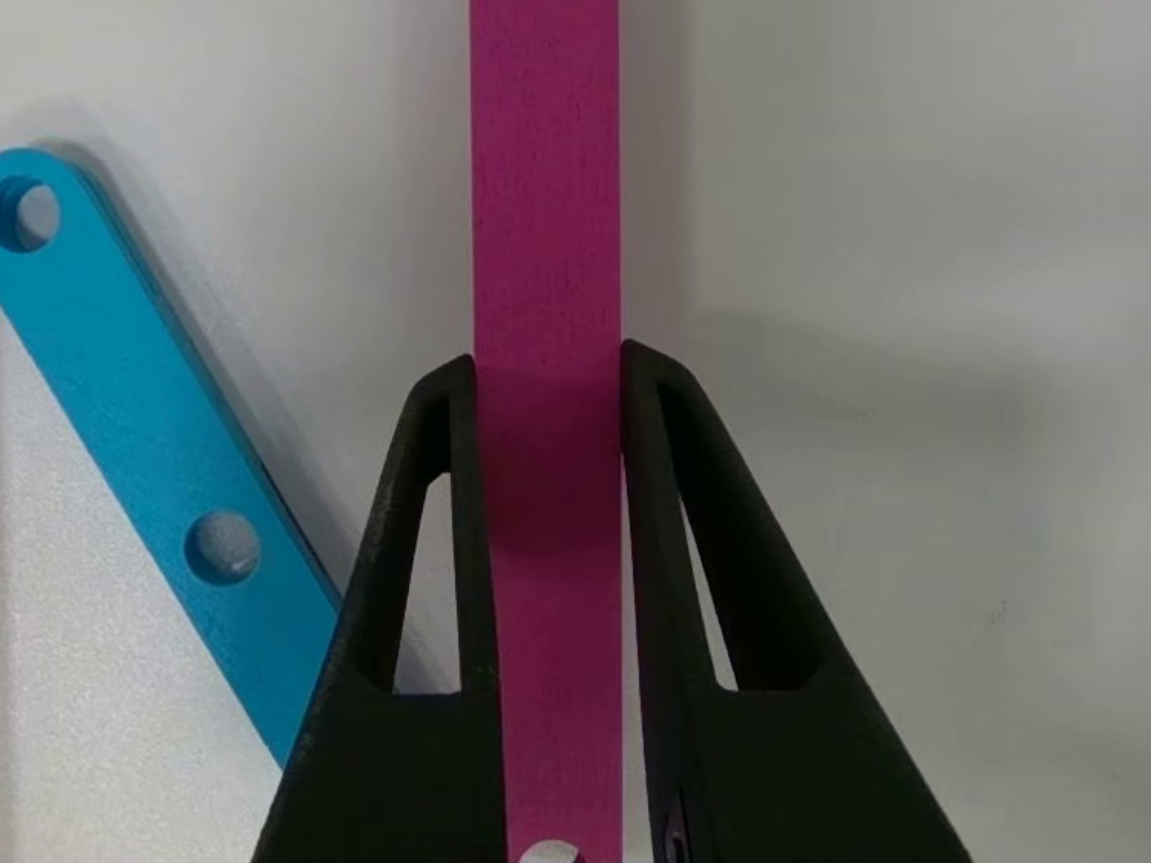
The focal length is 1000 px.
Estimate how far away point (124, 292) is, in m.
0.128
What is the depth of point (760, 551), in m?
0.096
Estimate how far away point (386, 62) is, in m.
0.131
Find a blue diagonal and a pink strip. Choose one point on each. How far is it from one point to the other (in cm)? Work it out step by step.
Blue diagonal: at (140, 431), depth ≈ 13.0 cm
Pink strip: at (544, 189), depth ≈ 12.0 cm
Offset in the image plane ≈ 5.9 cm
Depth offset = 13.0 − 12.0 = 1.0 cm
Straight-line distance = √(offset in the image plane² + depth offset²) = √(5.9² + 1.0²) = 6.0 cm
